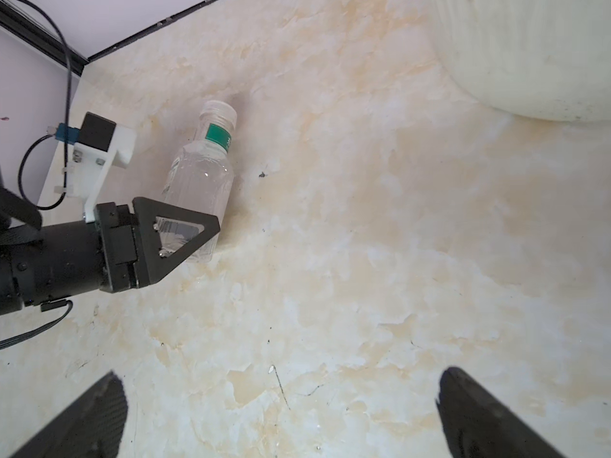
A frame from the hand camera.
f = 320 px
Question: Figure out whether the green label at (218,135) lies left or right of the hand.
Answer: left

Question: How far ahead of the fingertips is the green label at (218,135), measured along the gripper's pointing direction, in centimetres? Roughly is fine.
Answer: about 29 cm

